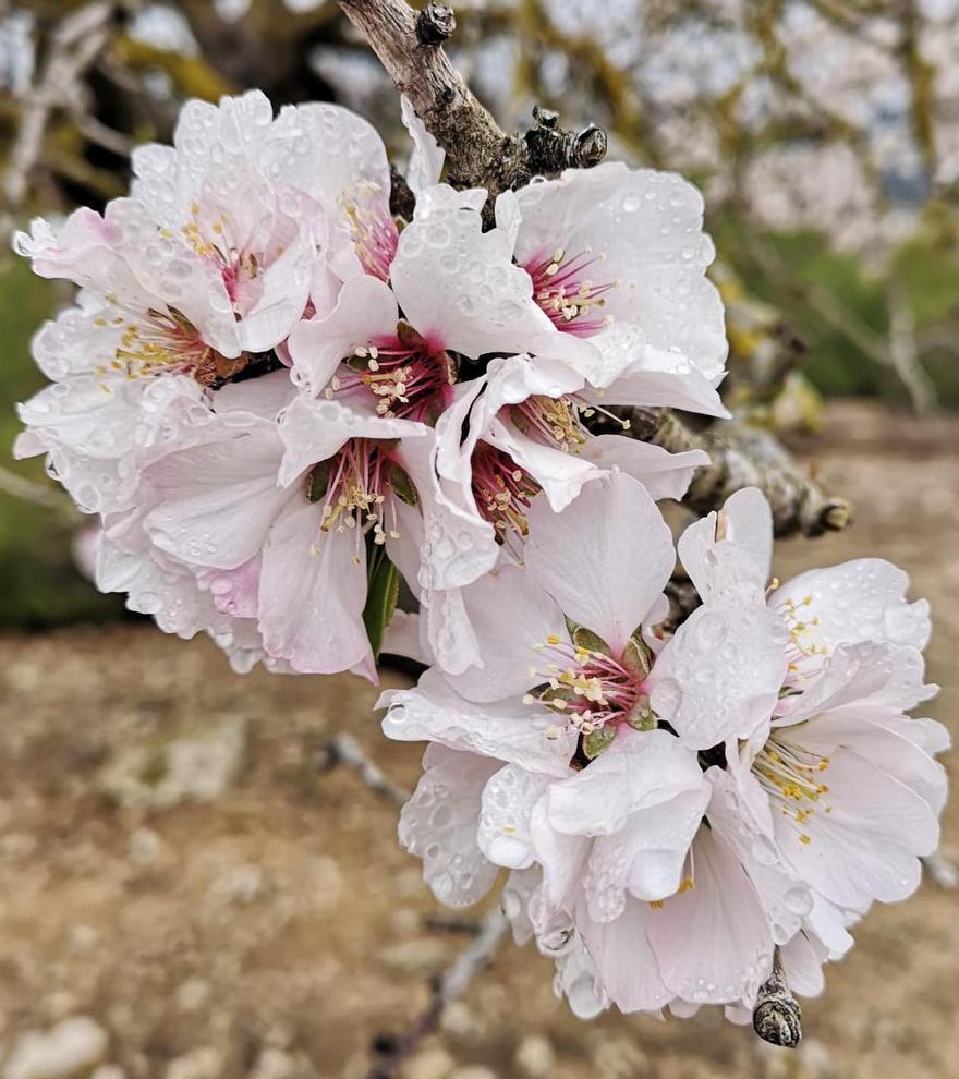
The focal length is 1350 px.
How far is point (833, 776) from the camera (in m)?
0.154
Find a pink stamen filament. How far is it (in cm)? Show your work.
Position in the image: (361, 493)
Edge pixels: (357, 564), (361, 438)
Size in pixels = √((361 − 357)² + (564 − 438)²) = 126 px
True size ≈ 1.4 cm
Distance = focal length × true size / size in pixels = 1350 × 1.4 / 126 = 15.0 cm
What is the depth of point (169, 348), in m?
0.150
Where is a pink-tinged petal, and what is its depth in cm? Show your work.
Position in the image: (629, 254)
Edge pixels: (531, 184), (725, 337)
Size in pixels = √((725 − 531)² + (337 − 184)²) = 247 px
True size ≈ 2.7 cm
Distance = focal length × true size / size in pixels = 1350 × 2.7 / 247 = 14.8 cm
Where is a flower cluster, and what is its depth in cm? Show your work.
Position in the image: (500, 524)
Edge pixels: (134, 158), (853, 917)
Size in pixels = √((853 − 134)² + (917 − 158)²) = 1045 px
True size ≈ 11.3 cm
Distance = focal length × true size / size in pixels = 1350 × 11.3 / 1045 = 14.6 cm
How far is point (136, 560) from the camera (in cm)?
14.8
